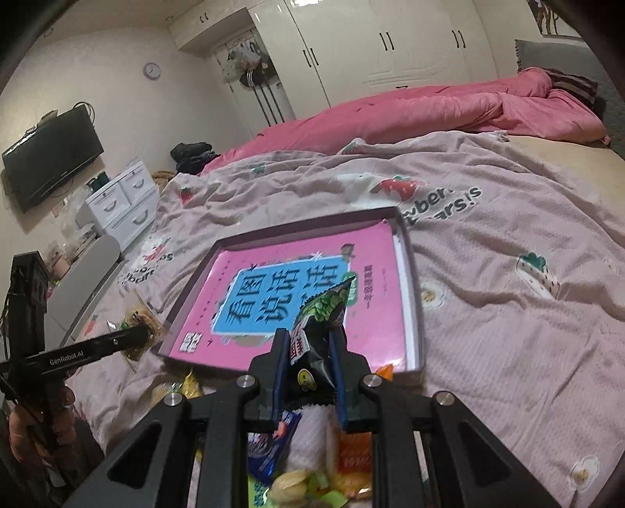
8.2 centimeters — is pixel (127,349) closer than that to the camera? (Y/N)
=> N.
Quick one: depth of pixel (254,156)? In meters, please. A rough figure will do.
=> Approx. 0.64 meters.
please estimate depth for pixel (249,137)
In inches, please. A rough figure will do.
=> Approx. 120 inches.
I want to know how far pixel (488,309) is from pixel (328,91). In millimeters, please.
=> Approx. 2621 millimeters.
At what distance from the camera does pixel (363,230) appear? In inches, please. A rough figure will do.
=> Approx. 13 inches.
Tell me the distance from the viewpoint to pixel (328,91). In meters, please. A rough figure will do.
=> Approx. 1.96 meters.
